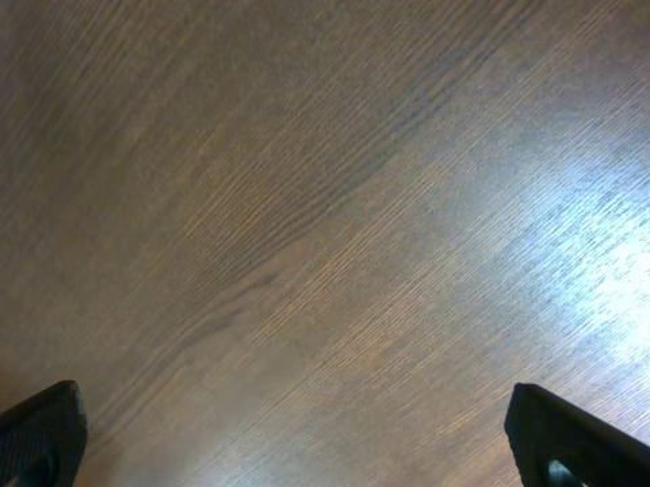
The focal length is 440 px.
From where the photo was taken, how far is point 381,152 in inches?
11.48

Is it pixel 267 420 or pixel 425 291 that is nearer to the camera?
pixel 425 291

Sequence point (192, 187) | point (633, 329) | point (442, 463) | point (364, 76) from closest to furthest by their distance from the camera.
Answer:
point (364, 76), point (192, 187), point (633, 329), point (442, 463)

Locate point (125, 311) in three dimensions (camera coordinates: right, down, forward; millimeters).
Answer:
(-153, 52, 326)

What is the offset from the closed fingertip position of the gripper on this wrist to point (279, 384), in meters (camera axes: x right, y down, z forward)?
(-0.030, 0.076, 0.248)

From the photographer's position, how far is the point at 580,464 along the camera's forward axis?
0.244 ft

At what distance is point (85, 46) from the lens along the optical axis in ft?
0.899

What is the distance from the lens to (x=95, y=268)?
317 mm

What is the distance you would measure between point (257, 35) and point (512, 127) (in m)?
0.172

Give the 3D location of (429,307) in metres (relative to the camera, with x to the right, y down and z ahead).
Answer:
(0.075, 0.046, 0.322)

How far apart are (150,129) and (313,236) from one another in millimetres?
132

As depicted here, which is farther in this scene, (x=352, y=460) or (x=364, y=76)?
(x=352, y=460)

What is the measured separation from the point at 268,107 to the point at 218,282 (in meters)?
0.129

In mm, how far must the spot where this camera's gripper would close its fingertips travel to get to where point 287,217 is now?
217

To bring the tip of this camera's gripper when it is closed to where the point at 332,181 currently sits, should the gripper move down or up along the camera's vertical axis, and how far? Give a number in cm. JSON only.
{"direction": "up", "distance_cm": 7.6}

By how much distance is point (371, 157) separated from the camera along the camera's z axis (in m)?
0.293

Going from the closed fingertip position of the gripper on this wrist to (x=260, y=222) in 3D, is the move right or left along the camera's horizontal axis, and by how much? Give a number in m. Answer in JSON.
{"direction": "left", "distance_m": 0.039}

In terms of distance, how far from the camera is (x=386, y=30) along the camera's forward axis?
10.68 inches

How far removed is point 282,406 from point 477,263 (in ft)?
0.608

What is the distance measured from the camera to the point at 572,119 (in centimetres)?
28.5

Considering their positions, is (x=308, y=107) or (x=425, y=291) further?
(x=425, y=291)

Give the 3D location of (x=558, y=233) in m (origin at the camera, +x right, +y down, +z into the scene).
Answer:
(0.158, -0.007, 0.306)

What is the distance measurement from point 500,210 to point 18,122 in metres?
0.334

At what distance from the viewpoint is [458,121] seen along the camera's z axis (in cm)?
28.6

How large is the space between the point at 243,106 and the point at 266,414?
0.237 m

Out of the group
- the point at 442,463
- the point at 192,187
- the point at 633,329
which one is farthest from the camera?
the point at 442,463

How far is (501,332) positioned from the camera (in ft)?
1.074
